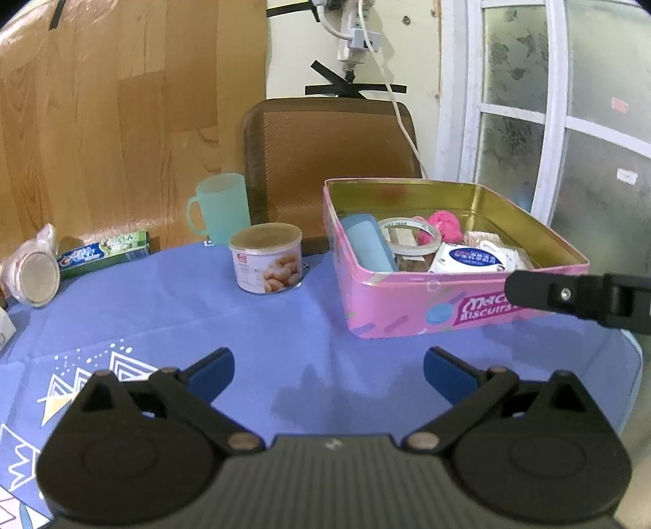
the spot at (340, 237) z-depth (inches):
11
range to the spot at (572, 252) (inches):
12
depth reading for the spot at (310, 368) (inches):
9
depth to the spot at (518, 364) (inches):
9
depth at the spot at (456, 304) (inches):
10
the spot at (499, 78) depth estimate (inches):
19
